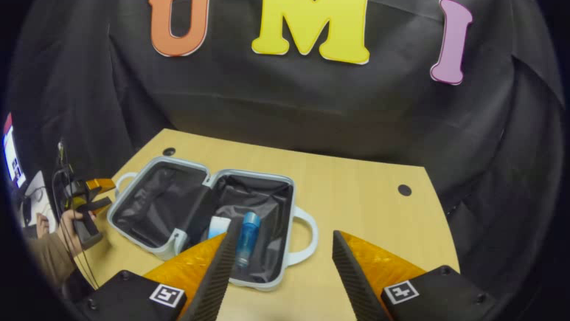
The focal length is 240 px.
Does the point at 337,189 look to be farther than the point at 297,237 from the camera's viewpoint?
Yes

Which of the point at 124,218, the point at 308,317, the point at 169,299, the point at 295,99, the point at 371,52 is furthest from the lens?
the point at 295,99

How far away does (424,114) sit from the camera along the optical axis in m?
0.717

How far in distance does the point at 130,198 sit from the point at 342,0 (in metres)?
0.873

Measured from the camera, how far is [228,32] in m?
0.670

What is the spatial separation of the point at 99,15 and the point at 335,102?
0.928m

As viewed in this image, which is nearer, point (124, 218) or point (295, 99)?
point (124, 218)

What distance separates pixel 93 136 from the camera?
70.5cm

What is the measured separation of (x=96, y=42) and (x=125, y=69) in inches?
8.11

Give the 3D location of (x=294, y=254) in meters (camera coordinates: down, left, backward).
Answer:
(0.237, -0.023, -0.502)

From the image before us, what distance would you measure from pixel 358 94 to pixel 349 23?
0.257m

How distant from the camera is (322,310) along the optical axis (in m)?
0.409

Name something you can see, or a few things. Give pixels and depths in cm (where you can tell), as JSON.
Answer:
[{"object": "white tube", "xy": [217, 227]}, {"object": "blue bottle", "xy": [248, 237], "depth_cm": 50.9}, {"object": "pale suitcase", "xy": [158, 245]}, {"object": "wooden table", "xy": [356, 209], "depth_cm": 65.7}]

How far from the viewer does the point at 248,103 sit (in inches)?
32.36

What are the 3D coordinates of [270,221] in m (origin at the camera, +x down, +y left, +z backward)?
(0.165, 0.033, -0.570)

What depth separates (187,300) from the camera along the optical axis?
0.077m

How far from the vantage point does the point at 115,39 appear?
2.144 ft

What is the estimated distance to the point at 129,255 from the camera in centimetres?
44.8
